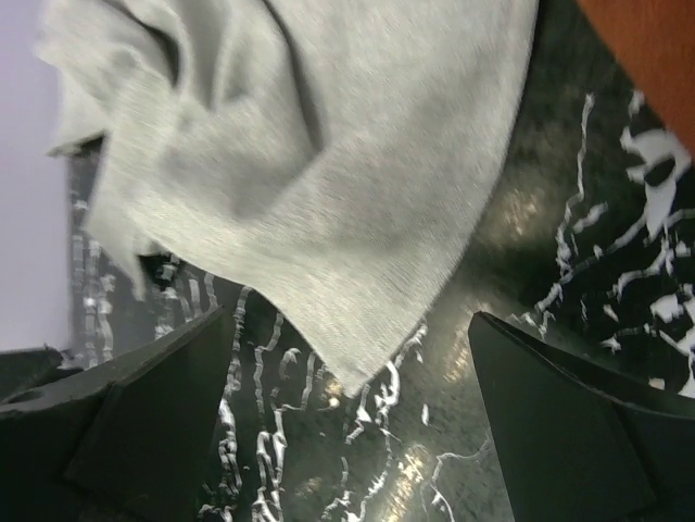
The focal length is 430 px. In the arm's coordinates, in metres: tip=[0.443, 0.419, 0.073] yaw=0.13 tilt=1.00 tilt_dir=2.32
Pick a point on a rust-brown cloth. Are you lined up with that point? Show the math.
Rust-brown cloth: at (652, 44)
Where the gripper would land if it went straight down: (424, 299)
Offset right in the image ≈ 0.081 m
Offset up in the image ≈ 0.079 m
Image right, in the arm's axes = (cos(yaw), sin(yaw)) = (cos(0.13), sin(0.13)) = (0.992, 0.130)
Image up, in the arm's axes = (-sin(yaw), cos(yaw)) = (-0.130, 0.992)
Move = offset right * image right + offset up * image up = 0.081 * (0.992, 0.130) + 0.079 * (-0.130, 0.992) = (0.070, 0.089) m
New position = tip + move = (0.443, 0.419) + (0.070, 0.089) = (0.513, 0.508) m
Distance to move = sqrt(0.070^2 + 0.089^2) = 0.113 m
Lined up (within 0.02 m)? 0.113 >= 0.02, so no
